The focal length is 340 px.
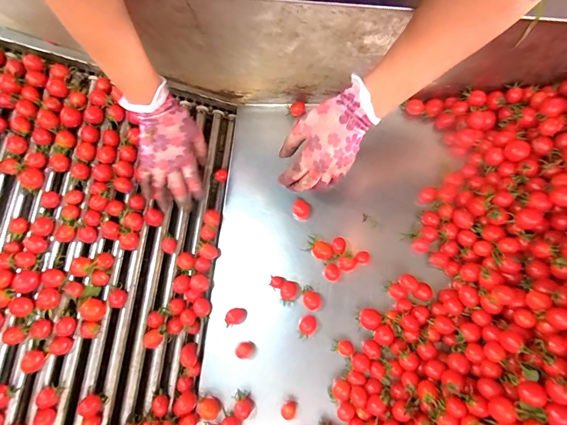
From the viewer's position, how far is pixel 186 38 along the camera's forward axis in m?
0.516

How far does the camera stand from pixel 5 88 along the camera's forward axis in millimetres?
528

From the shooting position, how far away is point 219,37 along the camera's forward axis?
1.646ft

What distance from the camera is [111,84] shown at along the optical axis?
601 millimetres

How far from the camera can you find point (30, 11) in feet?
1.559

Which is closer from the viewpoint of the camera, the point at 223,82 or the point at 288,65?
the point at 288,65

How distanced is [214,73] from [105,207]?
28.9cm

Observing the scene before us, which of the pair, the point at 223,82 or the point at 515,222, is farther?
the point at 223,82

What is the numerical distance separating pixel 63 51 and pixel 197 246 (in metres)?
0.381

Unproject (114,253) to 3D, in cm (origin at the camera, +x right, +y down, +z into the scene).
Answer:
(-27.8, 6.7, 56.4)

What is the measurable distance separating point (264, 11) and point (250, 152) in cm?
24.5

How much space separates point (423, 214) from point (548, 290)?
18.7cm

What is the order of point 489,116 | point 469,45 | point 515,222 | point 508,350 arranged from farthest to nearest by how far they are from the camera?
point 489,116 → point 515,222 → point 508,350 → point 469,45

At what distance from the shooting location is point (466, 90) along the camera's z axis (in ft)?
1.792

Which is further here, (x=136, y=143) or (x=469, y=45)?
(x=136, y=143)

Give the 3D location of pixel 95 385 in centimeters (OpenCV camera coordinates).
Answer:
(-28.5, 26.2, 52.1)

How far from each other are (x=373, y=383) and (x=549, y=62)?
50.9 centimetres

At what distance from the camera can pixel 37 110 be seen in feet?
1.808

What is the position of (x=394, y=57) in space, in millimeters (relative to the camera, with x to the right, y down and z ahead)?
(131, -183, 404)

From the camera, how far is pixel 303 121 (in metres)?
0.452

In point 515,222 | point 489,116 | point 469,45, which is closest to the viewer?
point 469,45

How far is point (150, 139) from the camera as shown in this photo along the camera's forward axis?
522mm

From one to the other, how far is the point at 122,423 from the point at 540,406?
1.862 ft
